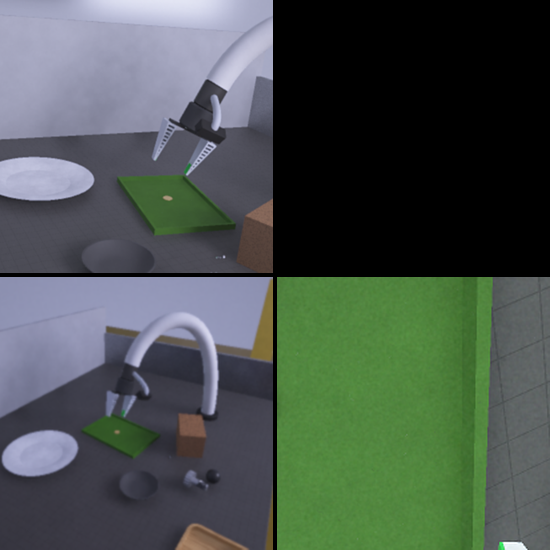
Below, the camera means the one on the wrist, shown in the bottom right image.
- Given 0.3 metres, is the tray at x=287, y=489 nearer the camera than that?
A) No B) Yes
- B
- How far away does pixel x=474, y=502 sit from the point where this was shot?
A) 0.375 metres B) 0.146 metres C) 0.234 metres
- C
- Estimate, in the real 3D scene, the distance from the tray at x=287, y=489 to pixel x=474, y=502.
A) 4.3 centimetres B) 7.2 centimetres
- B
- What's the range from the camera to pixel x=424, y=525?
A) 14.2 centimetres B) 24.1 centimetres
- B
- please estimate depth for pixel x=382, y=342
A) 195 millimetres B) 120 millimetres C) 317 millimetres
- A
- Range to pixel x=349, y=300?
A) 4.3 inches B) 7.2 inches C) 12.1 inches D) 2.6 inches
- B
